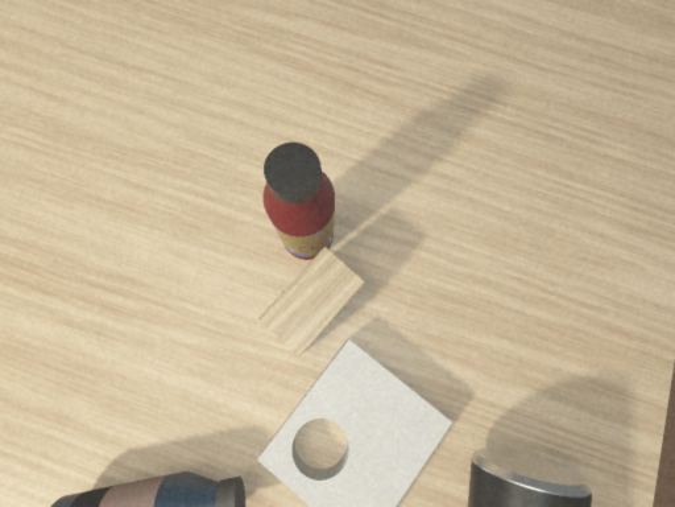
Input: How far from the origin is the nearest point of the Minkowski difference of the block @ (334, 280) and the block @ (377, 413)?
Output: About 1.9 centimetres.
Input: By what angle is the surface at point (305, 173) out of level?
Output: About 0°.
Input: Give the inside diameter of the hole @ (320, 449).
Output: About 4.2 centimetres.
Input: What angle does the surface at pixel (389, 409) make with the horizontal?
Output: About 0°.
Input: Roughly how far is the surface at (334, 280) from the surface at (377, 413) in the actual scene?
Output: About 10.6 centimetres.
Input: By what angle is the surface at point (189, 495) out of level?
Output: About 51°.
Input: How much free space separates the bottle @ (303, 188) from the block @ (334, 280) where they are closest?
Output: About 0.4 centimetres.
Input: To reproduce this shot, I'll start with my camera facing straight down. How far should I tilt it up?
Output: About 12°.
